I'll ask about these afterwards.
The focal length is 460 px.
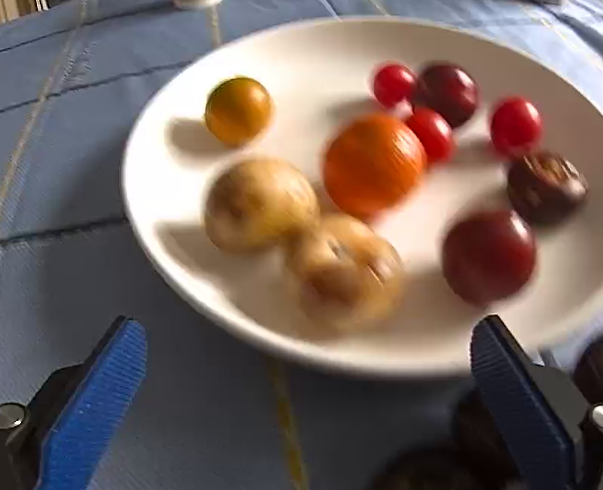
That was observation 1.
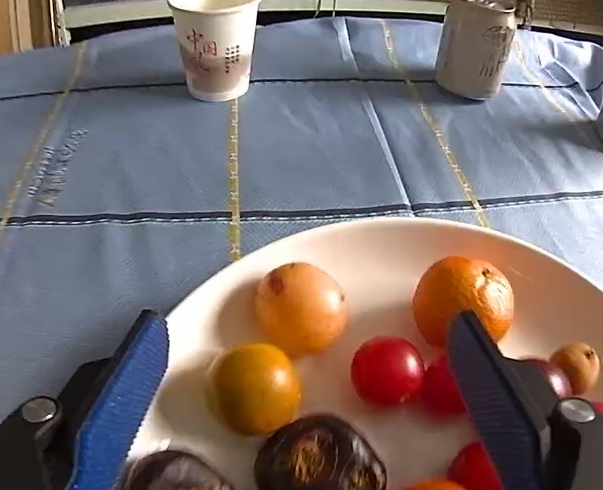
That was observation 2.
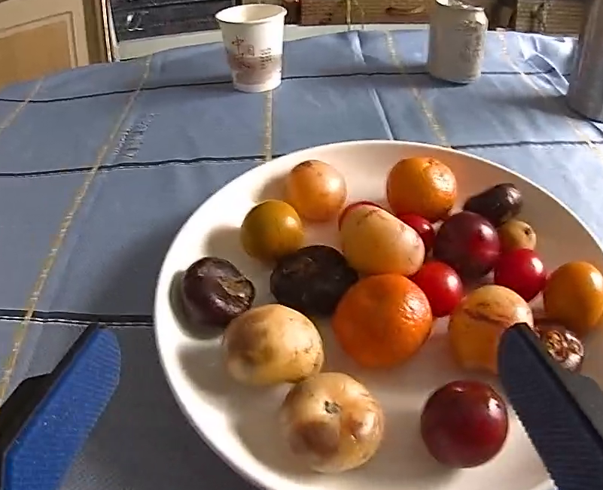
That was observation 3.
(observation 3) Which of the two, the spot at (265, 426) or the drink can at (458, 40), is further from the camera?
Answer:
drink can at (458, 40)
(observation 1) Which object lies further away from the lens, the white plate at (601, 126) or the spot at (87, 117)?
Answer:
spot at (87, 117)
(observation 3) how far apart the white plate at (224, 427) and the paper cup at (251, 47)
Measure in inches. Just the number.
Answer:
14.8
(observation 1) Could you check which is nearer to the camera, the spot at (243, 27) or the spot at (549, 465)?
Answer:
spot at (549, 465)
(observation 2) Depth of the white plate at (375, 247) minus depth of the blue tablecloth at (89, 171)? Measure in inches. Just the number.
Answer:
-2.8
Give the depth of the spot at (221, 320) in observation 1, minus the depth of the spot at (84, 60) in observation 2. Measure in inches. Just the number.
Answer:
-9.7
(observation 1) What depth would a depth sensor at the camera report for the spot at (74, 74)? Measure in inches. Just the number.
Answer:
13.8
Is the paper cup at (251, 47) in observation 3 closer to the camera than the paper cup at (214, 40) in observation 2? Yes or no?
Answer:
No.
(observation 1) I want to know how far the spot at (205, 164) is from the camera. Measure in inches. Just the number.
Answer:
9.4
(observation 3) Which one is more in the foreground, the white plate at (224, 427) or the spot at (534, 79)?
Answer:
white plate at (224, 427)
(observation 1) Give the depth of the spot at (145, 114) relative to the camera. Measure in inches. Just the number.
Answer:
8.9
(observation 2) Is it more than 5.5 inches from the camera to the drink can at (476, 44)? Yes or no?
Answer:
Yes.
